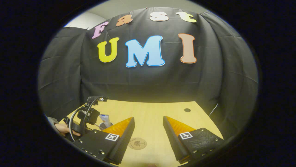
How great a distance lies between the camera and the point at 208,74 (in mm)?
495

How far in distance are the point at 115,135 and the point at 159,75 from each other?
23.34 inches

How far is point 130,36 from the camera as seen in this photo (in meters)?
0.588

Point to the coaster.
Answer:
[137,143]

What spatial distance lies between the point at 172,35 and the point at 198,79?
499 mm

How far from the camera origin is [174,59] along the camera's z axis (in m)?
0.547

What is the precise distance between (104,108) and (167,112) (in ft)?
1.665

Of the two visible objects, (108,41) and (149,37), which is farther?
(108,41)

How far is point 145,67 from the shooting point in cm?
63.4

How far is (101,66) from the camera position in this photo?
73.6cm

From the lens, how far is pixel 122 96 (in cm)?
76.7

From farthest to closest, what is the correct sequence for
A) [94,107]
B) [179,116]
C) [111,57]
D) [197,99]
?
[111,57] > [197,99] > [94,107] > [179,116]

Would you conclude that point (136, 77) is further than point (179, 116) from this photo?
Yes

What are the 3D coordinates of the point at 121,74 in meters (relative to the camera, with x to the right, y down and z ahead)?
(-0.272, -0.130, 0.715)

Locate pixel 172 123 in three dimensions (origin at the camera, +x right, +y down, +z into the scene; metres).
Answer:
(0.043, 0.076, 0.113)

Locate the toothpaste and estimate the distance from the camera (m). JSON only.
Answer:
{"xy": [104, 118], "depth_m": 0.263}

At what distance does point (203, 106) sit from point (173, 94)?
14.99 inches

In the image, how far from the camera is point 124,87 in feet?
2.422

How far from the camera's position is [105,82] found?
2.530ft
